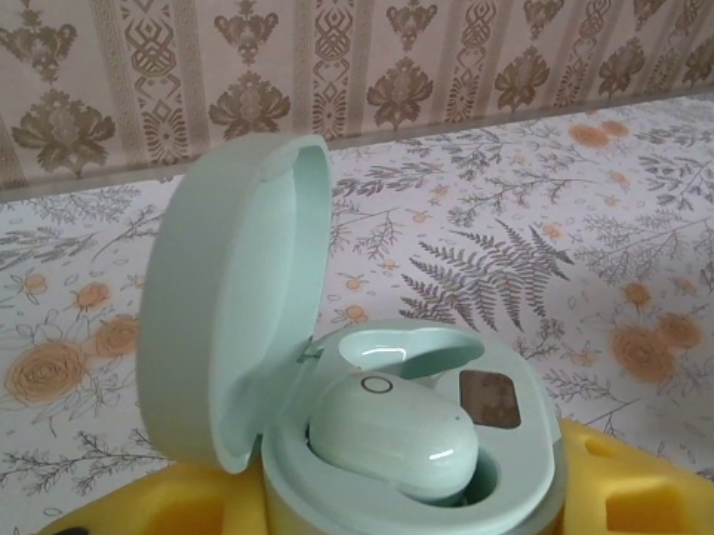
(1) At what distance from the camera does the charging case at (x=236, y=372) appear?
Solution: Around 3.1 in.
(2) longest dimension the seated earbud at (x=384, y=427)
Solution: Around 0.8 in.
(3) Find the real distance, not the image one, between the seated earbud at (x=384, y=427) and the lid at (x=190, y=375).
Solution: Around 0.9 in.
